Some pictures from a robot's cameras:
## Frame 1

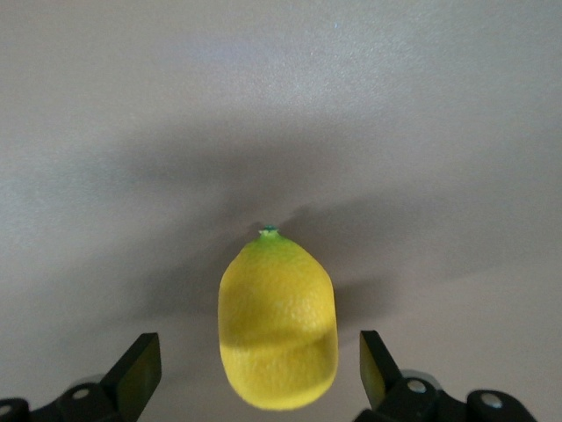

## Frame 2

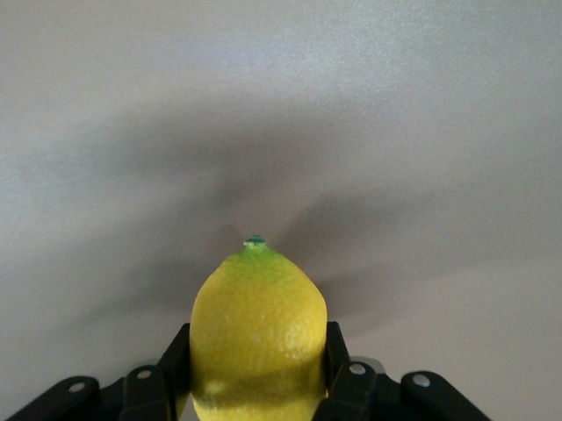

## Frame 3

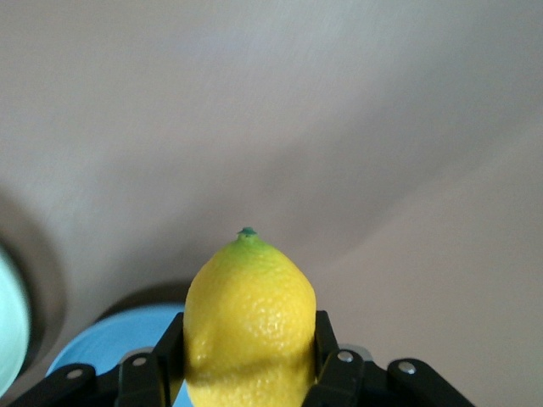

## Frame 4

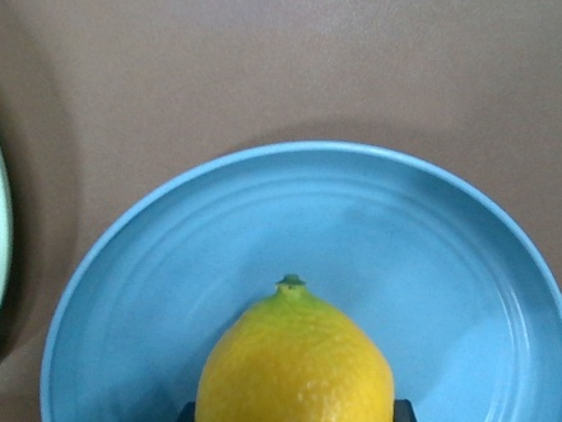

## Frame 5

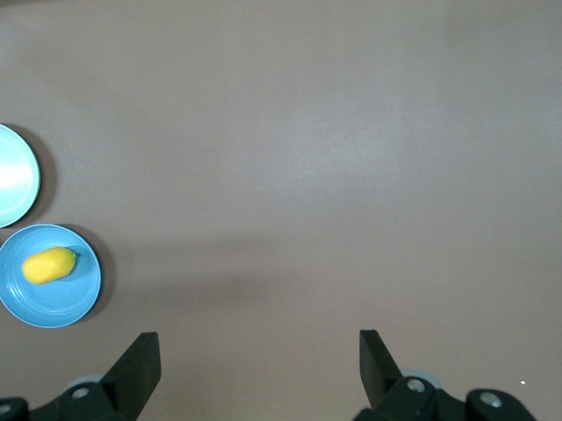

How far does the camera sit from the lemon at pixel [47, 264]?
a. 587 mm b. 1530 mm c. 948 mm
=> a. 587 mm
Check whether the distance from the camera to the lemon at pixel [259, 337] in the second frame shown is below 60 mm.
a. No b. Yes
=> a. No
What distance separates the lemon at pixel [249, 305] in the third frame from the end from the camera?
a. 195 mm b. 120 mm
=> b. 120 mm
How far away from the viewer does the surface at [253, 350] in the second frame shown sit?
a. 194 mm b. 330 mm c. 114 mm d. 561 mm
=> c. 114 mm
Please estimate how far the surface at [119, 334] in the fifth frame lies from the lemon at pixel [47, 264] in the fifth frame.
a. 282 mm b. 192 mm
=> b. 192 mm
